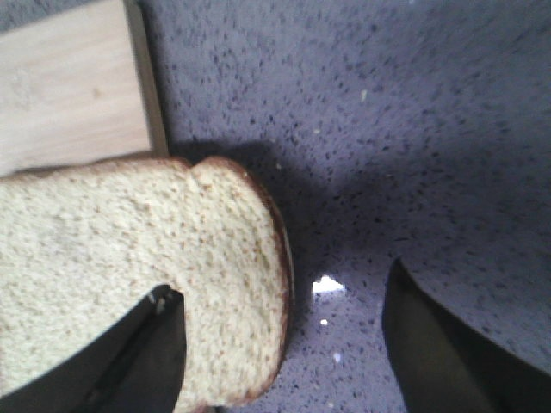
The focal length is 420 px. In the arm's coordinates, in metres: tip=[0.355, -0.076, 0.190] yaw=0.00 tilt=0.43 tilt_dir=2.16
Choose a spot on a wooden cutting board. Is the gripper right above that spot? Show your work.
Wooden cutting board: pixel (79, 101)
Spot straight below the gripper: (326, 263)
Gap right in the image ≈ -0.115 m
Gap up in the image ≈ 0.079 m
Image right, in the arm's axes = (cos(yaw), sin(yaw)) = (cos(0.00), sin(0.00)) = (1.000, 0.000)
Image up, in the arm's axes = (-sin(yaw), cos(yaw)) = (0.000, 1.000)
Move = gap right * image right + gap up * image up = -0.115 * (1.000, 0.000) + 0.079 * (0.000, 1.000) = (-0.115, 0.079) m
New position = tip + move = (0.355, -0.076) + (-0.115, 0.079) = (0.240, 0.003) m
Distance to move = sqrt((-0.115)^2 + 0.079^2) = 0.140 m
Lined up (within 0.02 m)? 0.140 >= 0.02, so no
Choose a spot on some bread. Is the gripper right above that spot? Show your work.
Bread: pixel (100, 232)
Spot straight below the gripper: (326, 263)
Gap right in the image ≈ -0.099 m
Gap up in the image ≈ 0.016 m
Image right, in the arm's axes = (cos(yaw), sin(yaw)) = (cos(0.00), sin(0.00)) = (1.000, 0.000)
Image up, in the arm's axes = (-sin(yaw), cos(yaw)) = (0.000, 1.000)
Move = gap right * image right + gap up * image up = -0.099 * (1.000, 0.000) + 0.016 * (0.000, 1.000) = (-0.099, 0.016) m
New position = tip + move = (0.355, -0.076) + (-0.099, 0.016) = (0.256, -0.060) m
Distance to move = sqrt((-0.099)^2 + 0.016^2) = 0.100 m
Lined up (within 0.02 m)? 0.100 >= 0.02, so no
